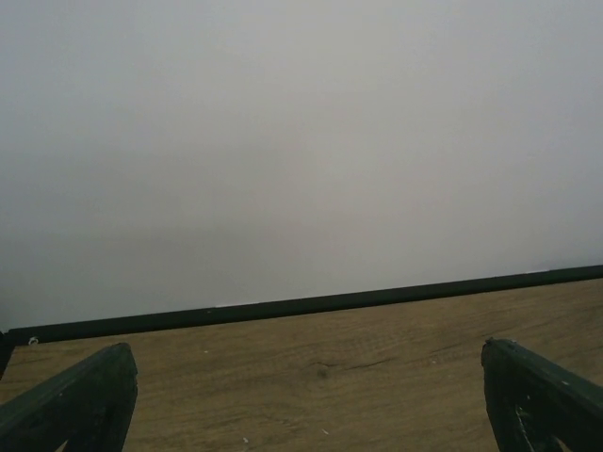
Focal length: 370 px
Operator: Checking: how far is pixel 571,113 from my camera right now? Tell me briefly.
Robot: 44.8 cm from the camera.
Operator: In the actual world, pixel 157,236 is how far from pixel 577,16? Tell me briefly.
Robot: That's roughly 51.2 cm.
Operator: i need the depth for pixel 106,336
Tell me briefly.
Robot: The depth is 48.4 cm.
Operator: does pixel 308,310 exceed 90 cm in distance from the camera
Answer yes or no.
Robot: No
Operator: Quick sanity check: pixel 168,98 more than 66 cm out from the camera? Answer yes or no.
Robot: No
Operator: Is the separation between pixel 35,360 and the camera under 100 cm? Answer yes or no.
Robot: Yes
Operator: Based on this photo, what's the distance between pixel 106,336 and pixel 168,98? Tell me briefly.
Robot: I get 32.8 cm.
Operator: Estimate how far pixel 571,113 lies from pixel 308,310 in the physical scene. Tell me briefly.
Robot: Around 43.1 cm, point to point.
